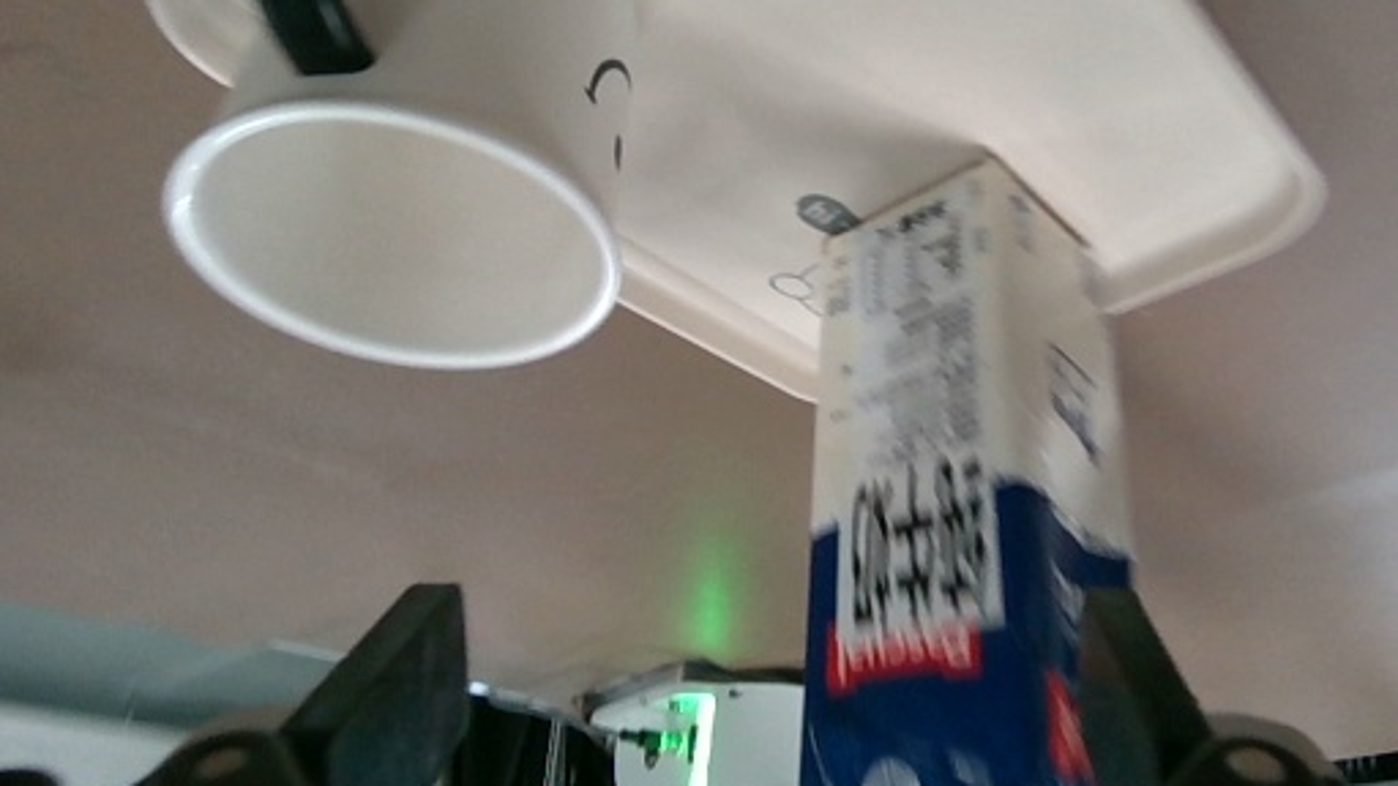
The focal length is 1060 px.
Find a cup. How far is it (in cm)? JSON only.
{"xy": [372, 255], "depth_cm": 26.6}
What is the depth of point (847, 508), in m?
0.308
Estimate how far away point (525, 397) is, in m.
0.470
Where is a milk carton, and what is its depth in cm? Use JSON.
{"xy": [967, 473], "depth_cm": 28.6}
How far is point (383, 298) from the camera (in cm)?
26.6
